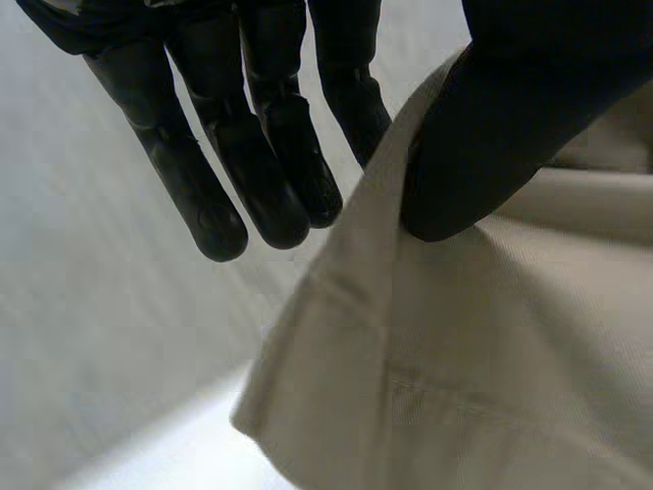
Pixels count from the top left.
camera range to the surface at x=84, y=293: 18.7 inches
the surface at x=307, y=261 distance from viewpoint: 23.9 inches
the surface at x=387, y=32 depth value: 27.8 inches
real distance the surface at x=307, y=261 to the surface at x=20, y=330: 14.2 inches
the surface at x=20, y=330 camera depth: 17.5 inches
distance camera to the surface at x=235, y=390: 20.0 inches
